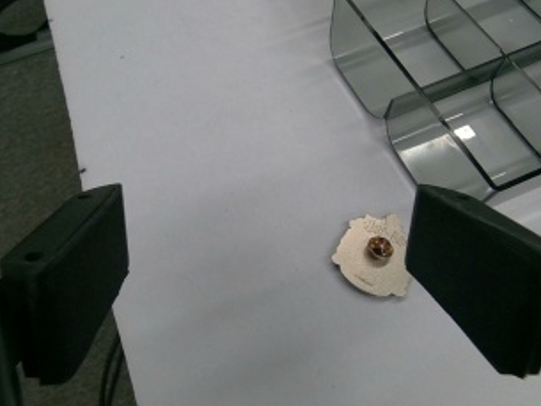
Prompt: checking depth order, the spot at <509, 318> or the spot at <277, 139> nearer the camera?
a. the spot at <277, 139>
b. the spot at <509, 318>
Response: b

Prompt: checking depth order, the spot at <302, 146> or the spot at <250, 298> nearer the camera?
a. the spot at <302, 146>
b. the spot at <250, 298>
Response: b

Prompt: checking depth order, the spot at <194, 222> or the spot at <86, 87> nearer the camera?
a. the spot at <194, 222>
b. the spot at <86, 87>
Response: a

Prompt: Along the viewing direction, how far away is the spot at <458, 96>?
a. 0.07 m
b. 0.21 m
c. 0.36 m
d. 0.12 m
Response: b

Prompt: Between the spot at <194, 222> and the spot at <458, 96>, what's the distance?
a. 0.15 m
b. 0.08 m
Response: a

